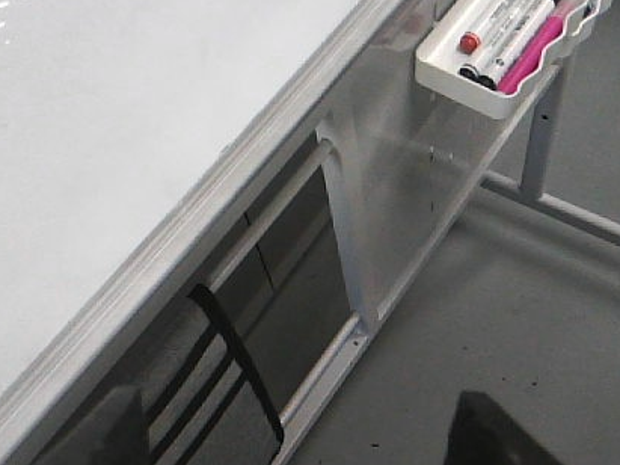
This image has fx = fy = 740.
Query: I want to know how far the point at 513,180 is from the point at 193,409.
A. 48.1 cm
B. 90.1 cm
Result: B
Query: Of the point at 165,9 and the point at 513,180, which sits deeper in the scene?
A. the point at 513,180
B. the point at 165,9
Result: A
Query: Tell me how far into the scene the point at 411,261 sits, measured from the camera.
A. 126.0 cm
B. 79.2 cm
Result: B
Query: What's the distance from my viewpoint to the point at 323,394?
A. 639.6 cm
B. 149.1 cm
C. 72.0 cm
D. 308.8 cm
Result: C
